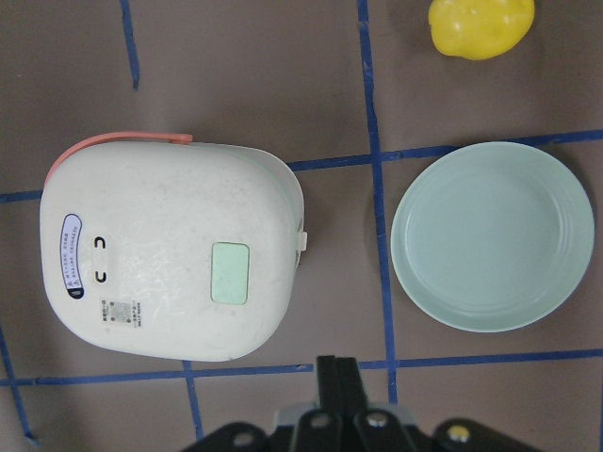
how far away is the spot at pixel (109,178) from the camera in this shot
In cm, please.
30.0
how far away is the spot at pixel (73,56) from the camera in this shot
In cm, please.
46.7
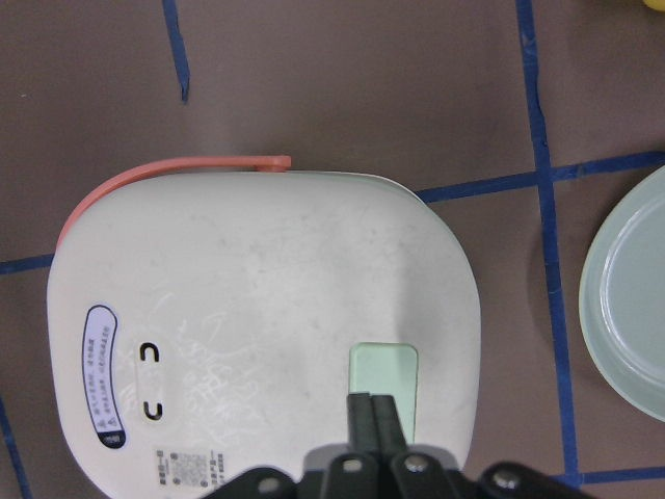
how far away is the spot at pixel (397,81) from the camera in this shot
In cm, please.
33.8
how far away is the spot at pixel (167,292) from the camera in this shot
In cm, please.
18.7
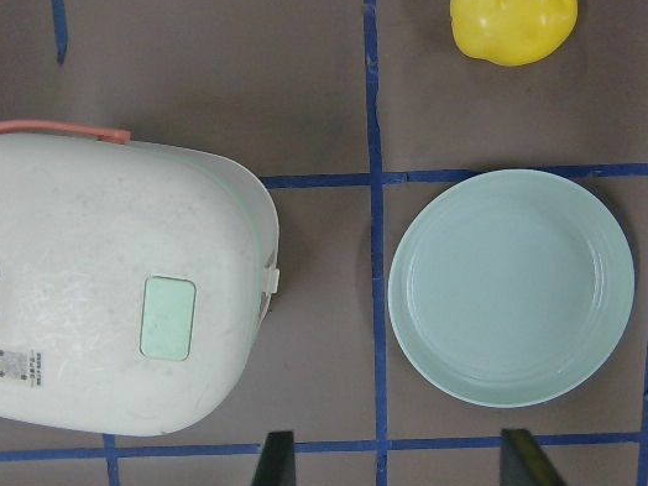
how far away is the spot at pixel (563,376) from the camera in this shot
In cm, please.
47.7
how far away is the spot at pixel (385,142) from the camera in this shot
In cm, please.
46.5
